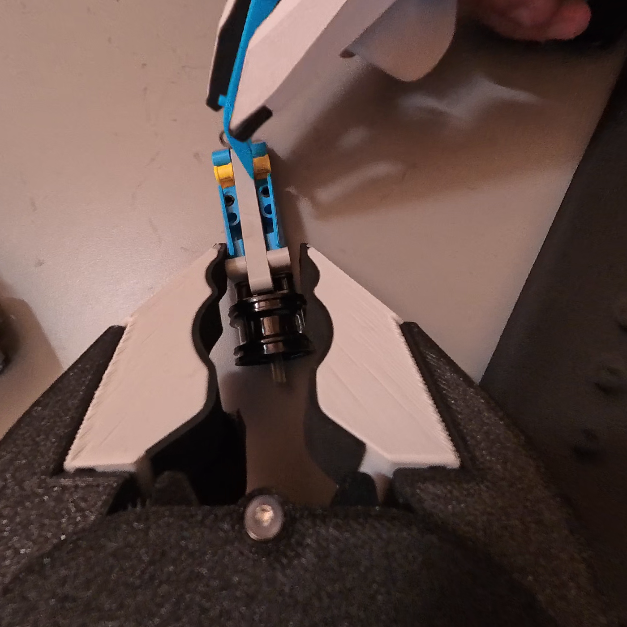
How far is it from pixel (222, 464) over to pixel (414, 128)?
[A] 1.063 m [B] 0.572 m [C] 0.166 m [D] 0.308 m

[C] 0.166 m

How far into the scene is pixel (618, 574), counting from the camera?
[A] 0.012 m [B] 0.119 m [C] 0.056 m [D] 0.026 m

[B] 0.119 m

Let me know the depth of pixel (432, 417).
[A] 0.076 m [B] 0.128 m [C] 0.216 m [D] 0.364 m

[A] 0.076 m

